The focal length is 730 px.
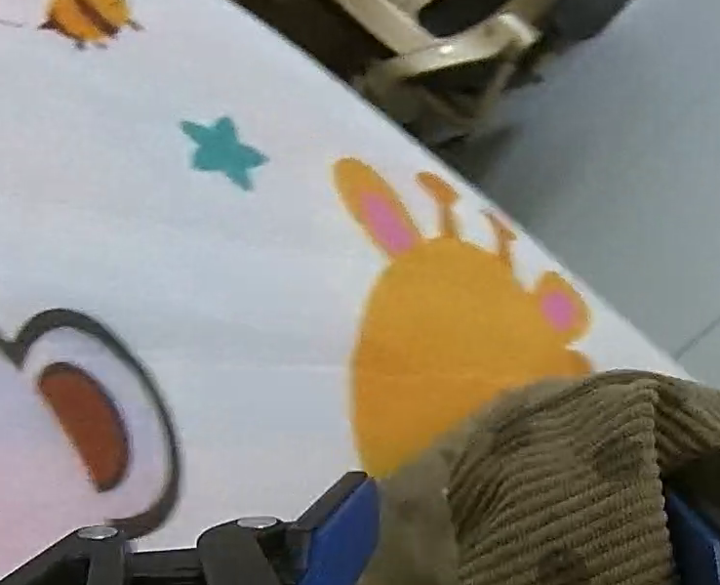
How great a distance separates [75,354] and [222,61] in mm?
223

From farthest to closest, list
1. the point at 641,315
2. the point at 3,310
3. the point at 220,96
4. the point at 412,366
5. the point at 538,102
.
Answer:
the point at 538,102 → the point at 641,315 → the point at 220,96 → the point at 412,366 → the point at 3,310

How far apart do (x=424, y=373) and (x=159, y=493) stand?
0.147m

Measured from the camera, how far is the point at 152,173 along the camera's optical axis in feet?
0.975

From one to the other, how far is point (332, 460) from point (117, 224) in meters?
0.117

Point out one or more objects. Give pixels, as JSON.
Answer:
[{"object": "brown spotted corduroy garment", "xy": [572, 547]}]

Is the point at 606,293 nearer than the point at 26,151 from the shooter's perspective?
No

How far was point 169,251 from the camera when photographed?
10.78 inches

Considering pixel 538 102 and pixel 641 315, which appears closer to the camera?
pixel 641 315

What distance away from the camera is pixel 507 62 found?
3.531 feet

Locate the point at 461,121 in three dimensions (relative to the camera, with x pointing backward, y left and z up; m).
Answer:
(-1.202, -0.164, 0.286)

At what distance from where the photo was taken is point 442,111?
46.42 inches

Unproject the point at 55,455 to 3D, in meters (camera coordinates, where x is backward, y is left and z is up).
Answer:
(-0.189, 0.086, -0.043)

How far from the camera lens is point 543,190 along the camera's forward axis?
1398 millimetres

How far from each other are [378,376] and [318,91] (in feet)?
0.674

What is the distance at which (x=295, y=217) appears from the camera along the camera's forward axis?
1.110 feet

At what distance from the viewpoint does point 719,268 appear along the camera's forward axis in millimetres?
961

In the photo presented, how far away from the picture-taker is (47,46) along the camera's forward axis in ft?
0.981
